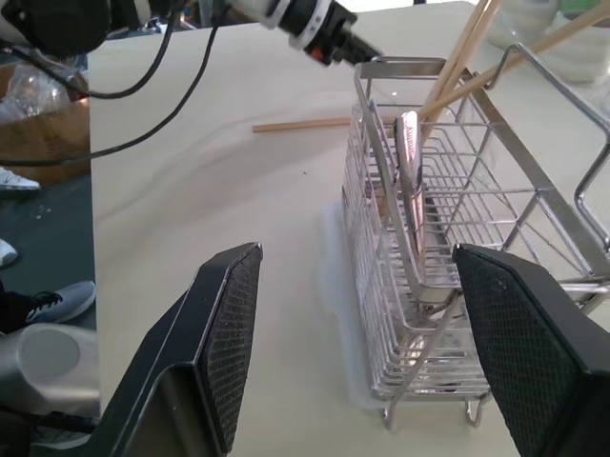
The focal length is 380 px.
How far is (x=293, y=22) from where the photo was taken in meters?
0.364

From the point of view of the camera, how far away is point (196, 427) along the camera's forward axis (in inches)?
2.46

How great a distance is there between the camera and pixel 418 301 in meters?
0.147

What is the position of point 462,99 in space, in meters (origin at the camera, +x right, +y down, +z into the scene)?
(0.117, -0.093, 0.271)

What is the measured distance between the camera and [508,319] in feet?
0.242

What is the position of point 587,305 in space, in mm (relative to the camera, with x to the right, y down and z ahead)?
(116, 31, 151)

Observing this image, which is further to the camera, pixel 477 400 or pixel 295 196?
pixel 295 196

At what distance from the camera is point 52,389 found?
0.387 meters

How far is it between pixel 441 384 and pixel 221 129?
14.18 inches

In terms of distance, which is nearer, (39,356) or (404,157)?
(404,157)

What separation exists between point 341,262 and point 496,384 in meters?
0.245

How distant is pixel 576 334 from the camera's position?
0.060 metres

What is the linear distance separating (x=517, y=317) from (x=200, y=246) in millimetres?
293

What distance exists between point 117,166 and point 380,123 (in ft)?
0.987

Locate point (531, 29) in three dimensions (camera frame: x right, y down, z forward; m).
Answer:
(0.361, -0.311, 0.585)

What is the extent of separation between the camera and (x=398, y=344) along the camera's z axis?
0.630 feet

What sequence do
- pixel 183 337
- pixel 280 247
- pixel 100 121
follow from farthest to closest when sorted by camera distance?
1. pixel 100 121
2. pixel 280 247
3. pixel 183 337

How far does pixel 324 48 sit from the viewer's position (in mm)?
390

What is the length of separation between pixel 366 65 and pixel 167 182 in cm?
23.2

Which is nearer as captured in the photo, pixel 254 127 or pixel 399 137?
pixel 399 137

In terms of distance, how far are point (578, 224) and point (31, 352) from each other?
477mm

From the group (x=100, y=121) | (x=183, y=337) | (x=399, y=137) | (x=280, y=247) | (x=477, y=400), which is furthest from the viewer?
(x=100, y=121)

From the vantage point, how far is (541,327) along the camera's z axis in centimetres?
6.4
